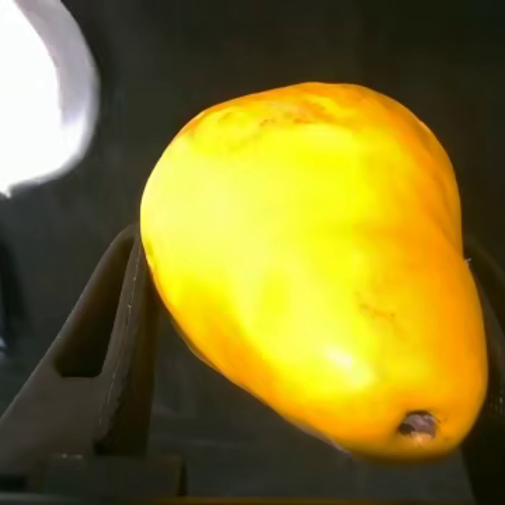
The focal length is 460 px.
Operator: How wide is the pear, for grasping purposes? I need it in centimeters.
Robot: 5.6 centimeters
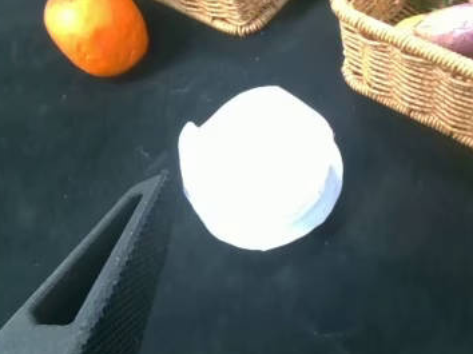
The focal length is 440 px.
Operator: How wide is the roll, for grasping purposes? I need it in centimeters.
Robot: 9.9 centimeters
